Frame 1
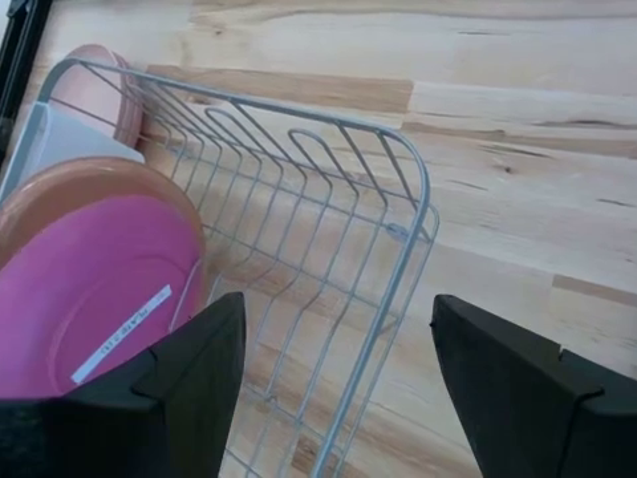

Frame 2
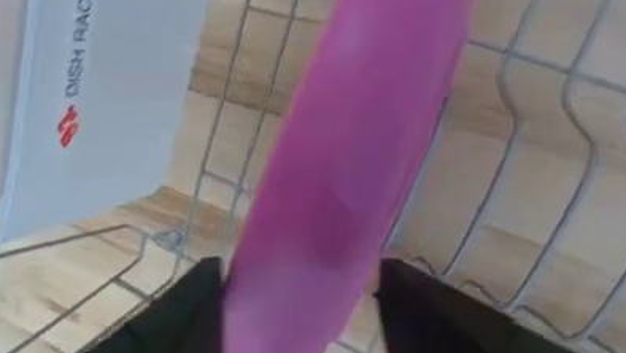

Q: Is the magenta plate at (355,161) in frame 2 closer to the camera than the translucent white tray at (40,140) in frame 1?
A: Yes.
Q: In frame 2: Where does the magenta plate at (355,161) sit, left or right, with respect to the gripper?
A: Right.
